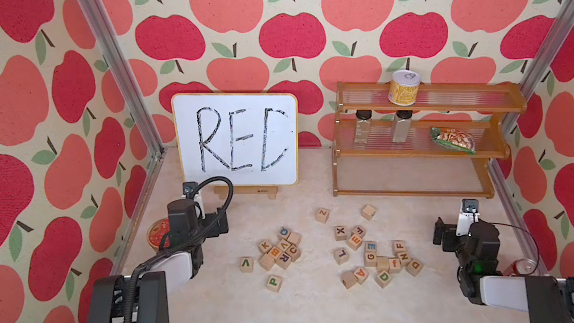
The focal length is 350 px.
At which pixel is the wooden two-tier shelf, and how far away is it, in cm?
(453, 120), 117.1 cm
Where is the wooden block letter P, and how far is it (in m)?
(273, 283), 0.889 m
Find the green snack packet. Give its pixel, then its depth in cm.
(457, 140), 96.5 cm
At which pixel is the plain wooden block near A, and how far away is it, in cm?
(348, 279), 90.9 cm
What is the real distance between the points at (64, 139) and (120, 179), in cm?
26.4
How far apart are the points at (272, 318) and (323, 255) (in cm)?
21.4
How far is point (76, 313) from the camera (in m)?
0.842
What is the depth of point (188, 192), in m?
0.805
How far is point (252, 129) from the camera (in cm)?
98.9
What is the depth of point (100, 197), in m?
0.935
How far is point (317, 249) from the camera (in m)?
0.980
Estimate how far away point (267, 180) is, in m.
1.044
